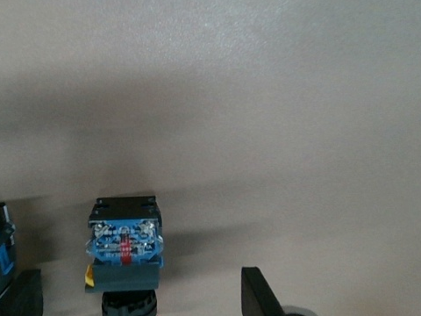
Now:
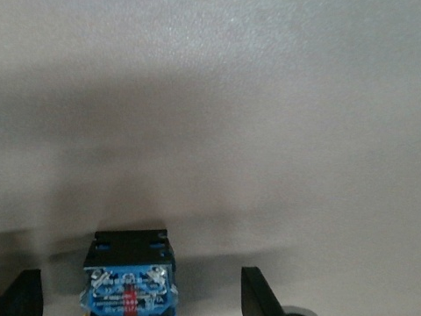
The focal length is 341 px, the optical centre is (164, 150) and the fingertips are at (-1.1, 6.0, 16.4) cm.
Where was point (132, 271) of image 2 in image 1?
[127, 224]
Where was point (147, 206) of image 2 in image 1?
[140, 178]
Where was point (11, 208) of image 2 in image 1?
[28, 179]
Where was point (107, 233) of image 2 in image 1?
[106, 198]
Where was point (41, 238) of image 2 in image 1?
[53, 203]
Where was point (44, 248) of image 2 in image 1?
[55, 212]
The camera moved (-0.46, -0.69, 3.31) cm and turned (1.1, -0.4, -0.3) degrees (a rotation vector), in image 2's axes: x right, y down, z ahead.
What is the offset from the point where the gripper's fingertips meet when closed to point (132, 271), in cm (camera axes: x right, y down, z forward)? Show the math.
Match in image 1: (127, 224)
Lens distortion: small
With the camera's turn undone = (127, 224) rotated by (-1.1, 0.4, 0.3) degrees = (129, 231)
Parallax in y = 231 - 271 = -40 px
Pixels from centre = 231 - 150 = 81 px
Depth = (focal length · move down - pixels from centre · move ahead) / parallax = (341 · (-0.69) - 81 · 3.31) / (-40) = (-235.29 - 268.11) / (-40) = -503.4 / (-40) = 12.6 cm
Right of the camera = (x - centre x) · depth / focal length = (132 - 164) · 12.6 / 341 = -1.2 cm
Down from the camera = (y - centre y) · depth / focal length = (271 - 150) · 12.6 / 341 = 4.5 cm
From the fingertips = (right, down, depth) - fingertips = (-1.2, 4.5, 12.6) - (-1.1, 6.0, 16.4) = (-0.1, -1.5, -3.8) cm
Between the fingers? no
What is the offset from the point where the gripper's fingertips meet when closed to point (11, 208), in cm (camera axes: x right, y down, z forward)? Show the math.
Match in image 1: (28, 179)
Lens distortion: small
With the camera's turn undone = (28, 179) rotated by (-1.1, 0.4, 0.3) degrees = (30, 185)
Parallax in y = 185 - 208 = -23 px
Pixels from centre = 185 - 150 = 35 px
Depth = (focal length · move down - pixels from centre · move ahead) / parallax = (341 · (-0.69) - 35 · 3.31) / (-23) = (-235.29 - 115.85) / (-23) = -351.14 / (-23) = 15.3 cm
Right of the camera = (x - centre x) · depth / focal length = (11 - 164) · 15.3 / 341 = -6.9 cm
Down from the camera = (y - centre y) · depth / focal length = (208 - 150) · 15.3 / 341 = 2.6 cm
From the fingertips = (right, down, depth) - fingertips = (-6.9, 2.6, 15.3) - (-1.1, 6.0, 16.4) = (-5.8, -3.4, -1.1) cm
Between the fingers? no
